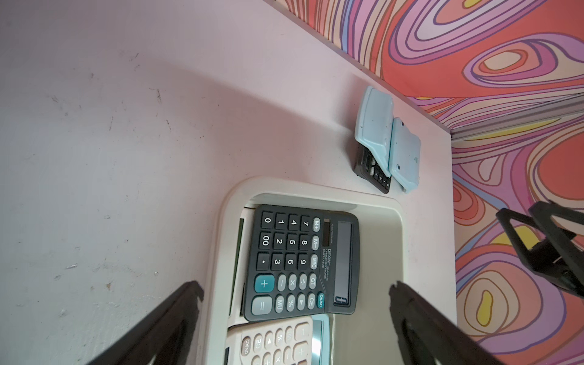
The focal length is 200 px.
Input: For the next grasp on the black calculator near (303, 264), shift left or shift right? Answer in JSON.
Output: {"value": "right"}
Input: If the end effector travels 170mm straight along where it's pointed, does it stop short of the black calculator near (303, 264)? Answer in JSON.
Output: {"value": false}
